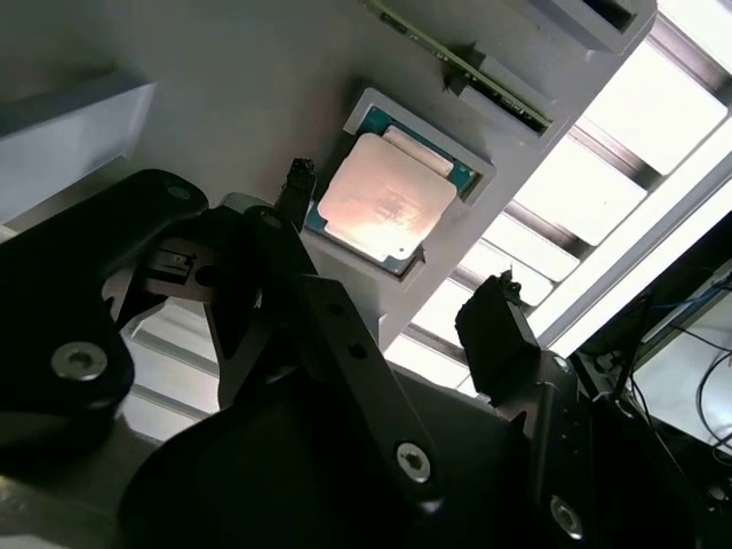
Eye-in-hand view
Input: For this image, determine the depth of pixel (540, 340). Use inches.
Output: 9.3 in
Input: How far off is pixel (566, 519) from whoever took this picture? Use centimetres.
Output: 6.6 cm
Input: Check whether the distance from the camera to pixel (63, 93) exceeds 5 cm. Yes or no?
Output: yes
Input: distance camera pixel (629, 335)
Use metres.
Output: 1.198 m
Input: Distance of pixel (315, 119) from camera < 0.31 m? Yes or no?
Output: yes
